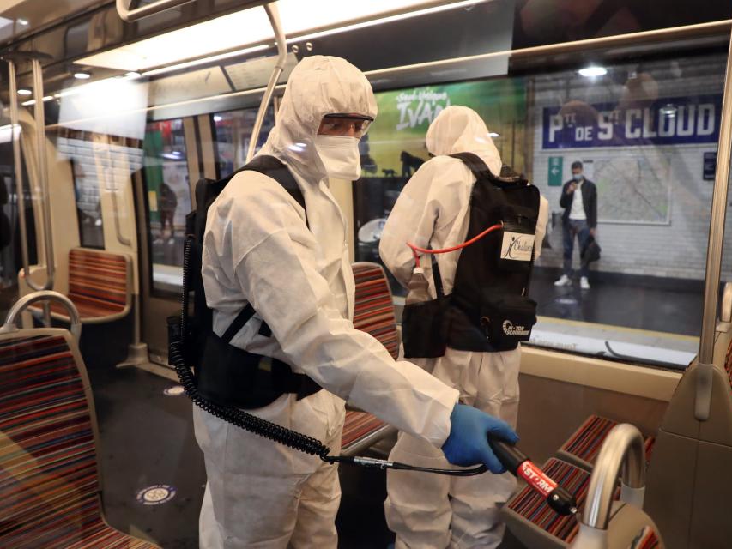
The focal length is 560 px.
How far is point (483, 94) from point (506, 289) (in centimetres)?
83

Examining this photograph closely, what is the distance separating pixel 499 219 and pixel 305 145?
831 mm

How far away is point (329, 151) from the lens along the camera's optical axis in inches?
57.6

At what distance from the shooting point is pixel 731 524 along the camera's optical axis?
69.2 inches

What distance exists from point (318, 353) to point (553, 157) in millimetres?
1894

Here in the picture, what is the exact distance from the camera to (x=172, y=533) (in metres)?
2.58

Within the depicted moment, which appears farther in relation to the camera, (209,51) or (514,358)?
(209,51)

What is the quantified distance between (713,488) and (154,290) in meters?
2.49

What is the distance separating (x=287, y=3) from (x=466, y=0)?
70cm

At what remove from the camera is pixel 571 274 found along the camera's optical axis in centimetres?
284

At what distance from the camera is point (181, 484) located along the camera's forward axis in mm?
2905

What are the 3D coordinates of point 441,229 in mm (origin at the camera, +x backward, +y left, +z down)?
(-2078, -280, -167)

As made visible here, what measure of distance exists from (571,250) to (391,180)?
3.26 feet

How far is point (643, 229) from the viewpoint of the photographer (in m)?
2.82

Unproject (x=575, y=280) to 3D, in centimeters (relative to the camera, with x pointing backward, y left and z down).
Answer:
(-282, -105, 3)

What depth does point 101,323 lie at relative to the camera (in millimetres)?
2755

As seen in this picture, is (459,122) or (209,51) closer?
(459,122)

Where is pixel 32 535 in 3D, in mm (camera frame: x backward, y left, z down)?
(-1848, 1115, 873)

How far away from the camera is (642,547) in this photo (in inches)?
39.8

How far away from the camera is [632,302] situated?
2.75 meters

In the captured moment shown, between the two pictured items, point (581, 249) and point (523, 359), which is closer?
point (523, 359)
